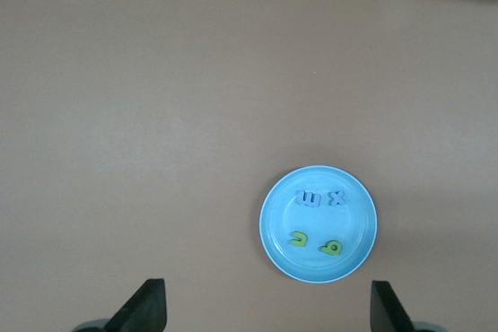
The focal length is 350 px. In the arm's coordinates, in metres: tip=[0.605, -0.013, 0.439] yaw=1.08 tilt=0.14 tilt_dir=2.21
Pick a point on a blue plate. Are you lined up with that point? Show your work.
Blue plate: at (318, 219)
Where the gripper would land: (270, 214)
Error right in the image ≈ 0.082 m
Error up in the image ≈ -0.012 m
Image right, in the arm's axes = (cos(yaw), sin(yaw)) = (cos(1.08), sin(1.08)) = (0.471, 0.882)
Image up, in the arm's axes = (-sin(yaw), cos(yaw)) = (-0.882, 0.471)
Move = error right · image right + error up · image up = 0.082 · (0.471, 0.882) + (-0.012) · (-0.882, 0.471) = (0.049, 0.067) m
New position = tip + move = (0.605, -0.013) + (0.049, 0.067) = (0.654, 0.054) m
Distance to move = √(0.049² + 0.067²) = 0.083 m
Lined up (within 0.02 m)? 0.083 ≥ 0.02, so no
